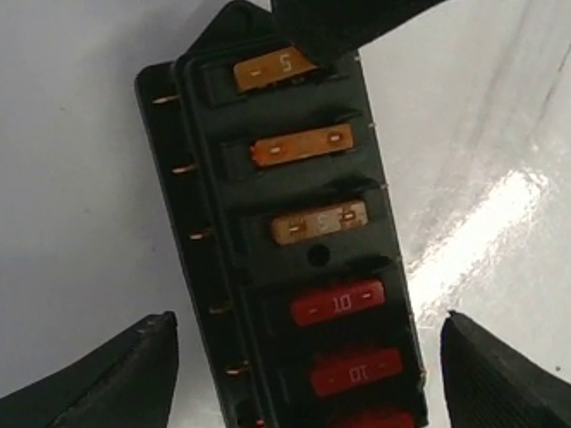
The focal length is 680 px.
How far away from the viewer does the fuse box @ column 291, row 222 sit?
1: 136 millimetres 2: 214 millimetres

1: 136 millimetres

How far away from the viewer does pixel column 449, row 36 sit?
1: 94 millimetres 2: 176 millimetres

2: 176 millimetres

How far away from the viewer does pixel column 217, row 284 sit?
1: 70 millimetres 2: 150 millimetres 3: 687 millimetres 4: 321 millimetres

2: 150 millimetres

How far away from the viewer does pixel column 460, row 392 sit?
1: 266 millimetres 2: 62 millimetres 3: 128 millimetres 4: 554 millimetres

3: 128 millimetres

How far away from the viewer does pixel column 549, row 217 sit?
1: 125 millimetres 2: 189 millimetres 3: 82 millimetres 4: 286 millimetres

2: 189 millimetres

